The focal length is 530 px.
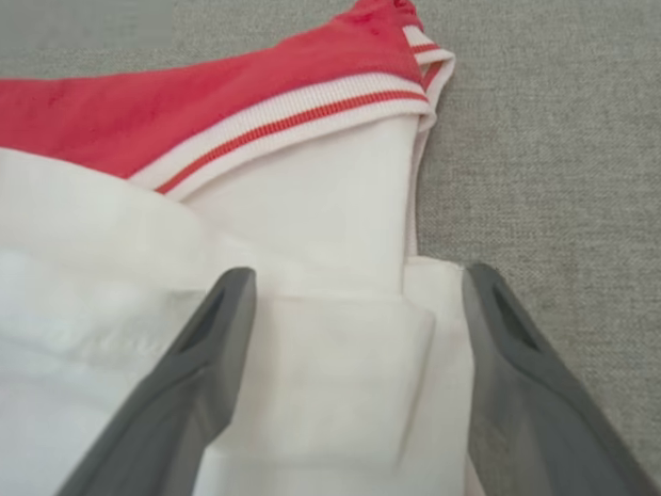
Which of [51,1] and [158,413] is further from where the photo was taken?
[51,1]

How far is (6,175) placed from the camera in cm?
13.5

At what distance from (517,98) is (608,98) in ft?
0.087

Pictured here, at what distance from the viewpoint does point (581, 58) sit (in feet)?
0.537

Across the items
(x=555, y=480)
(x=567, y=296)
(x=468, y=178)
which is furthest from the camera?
(x=468, y=178)

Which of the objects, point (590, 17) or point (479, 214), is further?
point (590, 17)

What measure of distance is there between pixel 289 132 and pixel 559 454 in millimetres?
104

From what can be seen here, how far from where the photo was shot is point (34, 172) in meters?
0.136

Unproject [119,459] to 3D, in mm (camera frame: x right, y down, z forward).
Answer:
(-27, 27, 68)

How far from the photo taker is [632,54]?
16.0 cm

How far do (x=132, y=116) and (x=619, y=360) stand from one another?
156 millimetres

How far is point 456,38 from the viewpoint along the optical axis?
0.183 meters

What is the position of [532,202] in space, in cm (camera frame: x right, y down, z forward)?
(5.3, -1.2, 13.4)

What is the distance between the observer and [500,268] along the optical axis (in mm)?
125

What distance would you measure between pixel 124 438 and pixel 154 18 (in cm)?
21.6

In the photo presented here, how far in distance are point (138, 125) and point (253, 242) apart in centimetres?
6.6

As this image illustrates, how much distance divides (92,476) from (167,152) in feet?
0.337

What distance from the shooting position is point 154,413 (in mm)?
75

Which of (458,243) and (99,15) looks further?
(99,15)

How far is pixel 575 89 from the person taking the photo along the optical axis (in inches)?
6.13

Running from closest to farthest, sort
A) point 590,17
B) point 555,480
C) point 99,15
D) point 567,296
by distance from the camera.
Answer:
point 555,480, point 567,296, point 590,17, point 99,15

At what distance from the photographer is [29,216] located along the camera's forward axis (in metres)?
0.133

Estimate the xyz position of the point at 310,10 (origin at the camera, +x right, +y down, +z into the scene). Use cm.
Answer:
(-0.8, -9.6, 21.5)
